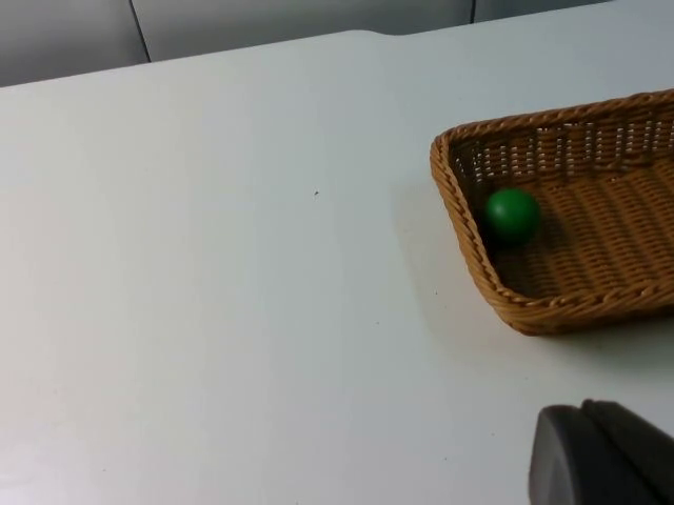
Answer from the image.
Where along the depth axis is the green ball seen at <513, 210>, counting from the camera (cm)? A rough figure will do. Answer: 49 centimetres
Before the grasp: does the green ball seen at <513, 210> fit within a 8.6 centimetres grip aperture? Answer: Yes
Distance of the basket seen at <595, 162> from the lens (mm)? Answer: 550 millimetres
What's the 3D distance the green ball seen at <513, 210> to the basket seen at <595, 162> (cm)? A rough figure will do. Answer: 12 centimetres
